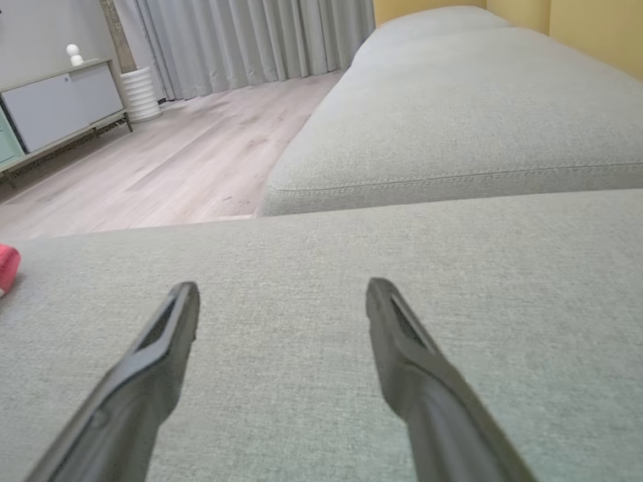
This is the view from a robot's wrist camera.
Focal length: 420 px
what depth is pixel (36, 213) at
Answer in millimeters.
That's 1694 mm.
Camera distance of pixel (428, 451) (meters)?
The depth is 0.07 m.
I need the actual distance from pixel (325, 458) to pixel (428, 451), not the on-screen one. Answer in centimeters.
About 10 cm, straight-line.
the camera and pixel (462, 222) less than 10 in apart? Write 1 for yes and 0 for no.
0
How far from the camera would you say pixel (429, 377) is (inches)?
About 3 in from the camera.
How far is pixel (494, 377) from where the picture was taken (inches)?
The camera is 7 in from pixel (494, 377).
